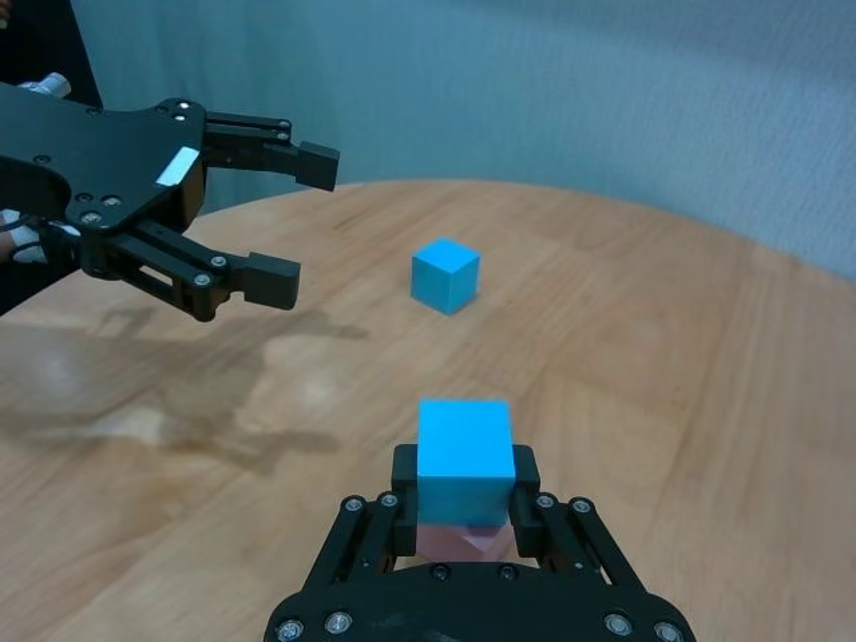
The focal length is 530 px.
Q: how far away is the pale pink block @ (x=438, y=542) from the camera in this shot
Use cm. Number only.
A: 17.7
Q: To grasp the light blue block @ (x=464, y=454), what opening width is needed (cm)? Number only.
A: 2.7
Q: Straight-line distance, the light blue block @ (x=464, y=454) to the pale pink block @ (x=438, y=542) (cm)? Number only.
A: 4.5
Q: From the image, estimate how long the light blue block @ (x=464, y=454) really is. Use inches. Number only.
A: 1.5
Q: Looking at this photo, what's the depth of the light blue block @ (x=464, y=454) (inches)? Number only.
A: 6.0
